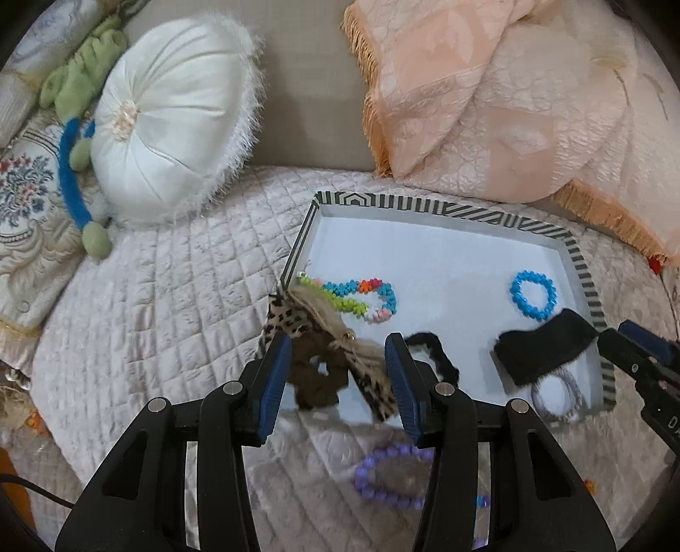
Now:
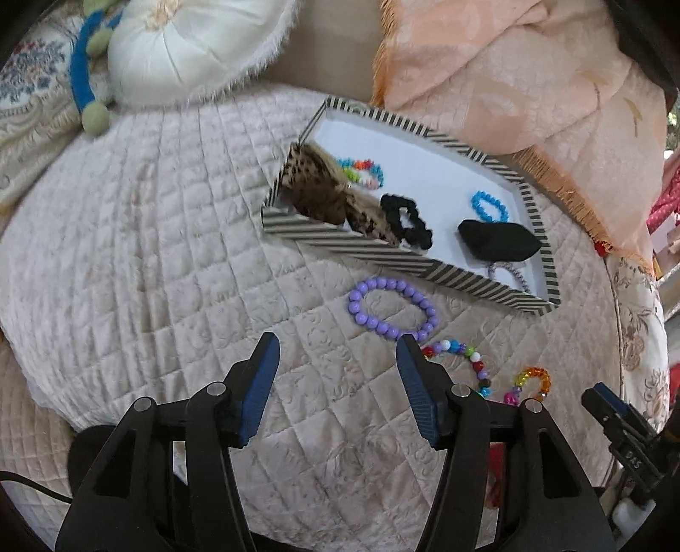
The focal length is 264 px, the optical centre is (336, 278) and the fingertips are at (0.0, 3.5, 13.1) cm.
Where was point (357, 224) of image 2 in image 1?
[363, 383]
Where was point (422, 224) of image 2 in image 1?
[447, 361]
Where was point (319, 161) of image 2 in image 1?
[307, 311]
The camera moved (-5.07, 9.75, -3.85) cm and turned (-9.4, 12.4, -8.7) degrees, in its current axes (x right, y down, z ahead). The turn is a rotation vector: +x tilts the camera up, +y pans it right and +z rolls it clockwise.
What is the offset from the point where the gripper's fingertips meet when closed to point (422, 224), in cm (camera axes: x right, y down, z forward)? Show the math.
In image 1: (447, 361)
Lens distortion: too large to triangulate
Estimated depth ≈ 25.1 cm
Right of the camera ≈ 8.7 cm
Down from the camera ≈ -5.5 cm
Offset = (right, down, depth) - fingertips = (8.7, -5.5, 25.1) - (0.0, 3.5, 13.1) = (8.7, -9.0, 12.0) cm
Between the fingers? no
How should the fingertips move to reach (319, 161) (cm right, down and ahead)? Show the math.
In image 1: (307, 311)
Lens distortion: too large to triangulate
Estimated depth ≈ 23.4 cm
Right of the camera ≈ -1.6 cm
Down from the camera ≈ -11.2 cm
Offset = (right, down, depth) - fingertips = (-1.6, -11.2, 23.4) - (0.0, 3.5, 13.1) = (-1.6, -14.7, 10.3) cm
Between the fingers? no
